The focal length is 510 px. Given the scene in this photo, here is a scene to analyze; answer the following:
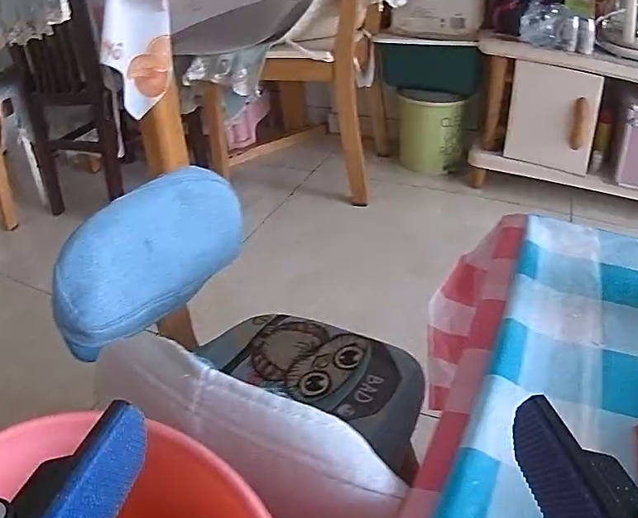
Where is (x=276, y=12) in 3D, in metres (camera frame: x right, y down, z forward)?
(-0.106, -0.603, 1.146)

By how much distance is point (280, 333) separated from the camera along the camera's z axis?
618 mm

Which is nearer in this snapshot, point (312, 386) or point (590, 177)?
point (312, 386)

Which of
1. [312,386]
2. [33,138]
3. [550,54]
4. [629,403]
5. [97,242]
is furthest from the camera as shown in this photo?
[33,138]

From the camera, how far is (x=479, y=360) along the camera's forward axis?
0.308 meters

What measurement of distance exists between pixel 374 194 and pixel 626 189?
2.365 feet

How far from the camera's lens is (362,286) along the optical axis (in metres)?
1.138

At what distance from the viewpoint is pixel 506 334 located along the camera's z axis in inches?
12.52

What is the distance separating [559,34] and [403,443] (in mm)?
1086

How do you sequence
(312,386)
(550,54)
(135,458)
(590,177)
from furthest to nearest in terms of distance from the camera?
(590,177) > (550,54) > (312,386) > (135,458)

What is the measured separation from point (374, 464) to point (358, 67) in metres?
1.287

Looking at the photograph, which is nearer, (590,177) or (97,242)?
(97,242)

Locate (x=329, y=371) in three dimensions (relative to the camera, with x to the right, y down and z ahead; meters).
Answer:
(0.012, 0.127, 0.564)

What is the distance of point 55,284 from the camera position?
41.7 centimetres

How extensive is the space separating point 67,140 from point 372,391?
127.7 cm

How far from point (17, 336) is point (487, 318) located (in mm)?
1104

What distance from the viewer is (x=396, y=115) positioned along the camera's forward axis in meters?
1.579

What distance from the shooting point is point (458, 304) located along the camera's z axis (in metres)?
0.562

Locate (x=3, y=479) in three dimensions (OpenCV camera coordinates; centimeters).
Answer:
(-16.4, 11.3, 20.9)

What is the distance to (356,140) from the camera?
1289 mm

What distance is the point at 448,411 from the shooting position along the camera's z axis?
28.2cm

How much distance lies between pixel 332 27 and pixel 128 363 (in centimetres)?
105.9

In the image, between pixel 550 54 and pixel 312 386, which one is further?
pixel 550 54
